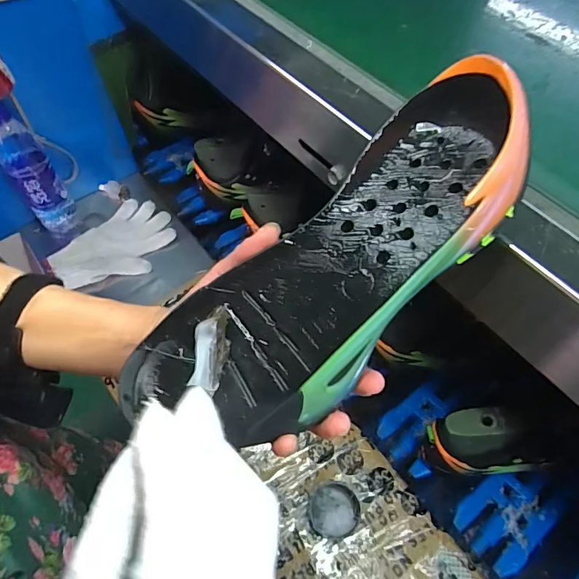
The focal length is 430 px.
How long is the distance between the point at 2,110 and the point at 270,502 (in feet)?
2.121

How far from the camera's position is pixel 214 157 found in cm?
73.8

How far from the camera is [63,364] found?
31.3cm

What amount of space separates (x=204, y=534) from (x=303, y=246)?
163 mm

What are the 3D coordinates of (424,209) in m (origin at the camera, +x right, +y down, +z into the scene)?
(0.077, -0.045, 0.247)

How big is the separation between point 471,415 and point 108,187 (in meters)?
0.705

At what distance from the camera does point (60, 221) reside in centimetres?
76.5

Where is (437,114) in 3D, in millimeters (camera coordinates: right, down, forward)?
(86, -102, 255)

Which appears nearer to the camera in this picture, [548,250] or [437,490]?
[548,250]

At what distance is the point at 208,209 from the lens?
820mm

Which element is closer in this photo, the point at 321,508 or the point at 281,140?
the point at 281,140

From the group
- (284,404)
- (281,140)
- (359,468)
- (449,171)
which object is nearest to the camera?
(284,404)

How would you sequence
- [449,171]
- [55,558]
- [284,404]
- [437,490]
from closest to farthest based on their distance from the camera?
[284,404] < [449,171] < [55,558] < [437,490]

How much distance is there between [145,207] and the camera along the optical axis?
0.767m

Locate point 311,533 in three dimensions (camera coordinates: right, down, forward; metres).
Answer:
(0.025, 0.288, 0.513)

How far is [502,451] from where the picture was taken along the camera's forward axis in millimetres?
511

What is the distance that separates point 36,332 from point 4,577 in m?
0.153

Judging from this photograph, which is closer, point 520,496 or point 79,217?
point 520,496

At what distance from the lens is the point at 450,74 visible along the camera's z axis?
9.43 inches

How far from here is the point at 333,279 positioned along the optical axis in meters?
0.259

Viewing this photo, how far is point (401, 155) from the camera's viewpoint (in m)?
0.266

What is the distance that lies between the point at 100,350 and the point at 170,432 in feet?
0.441

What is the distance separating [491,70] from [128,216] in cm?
66.1
